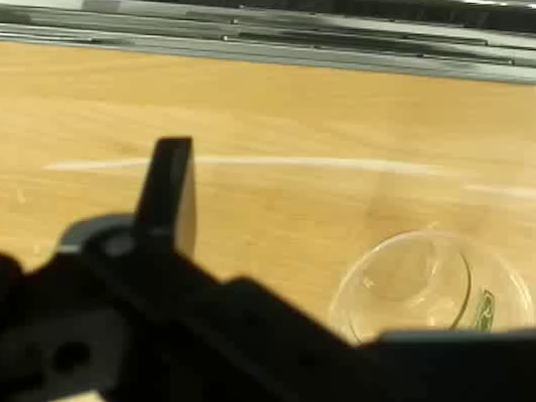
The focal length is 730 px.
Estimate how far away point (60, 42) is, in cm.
43.5
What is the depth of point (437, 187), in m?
0.440
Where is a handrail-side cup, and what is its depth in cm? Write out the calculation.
Pixel: (418, 283)
Edge pixels: (337, 289), (518, 274)
Span in the image = √((518 − 337)² + (289 − 274)²) = 182 px
Actual span ≈ 11.0 cm
Depth = focal length × actual span ÷ span in the image = 730 × 11.0 ÷ 182 = 44.1 cm
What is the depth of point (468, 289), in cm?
44.8
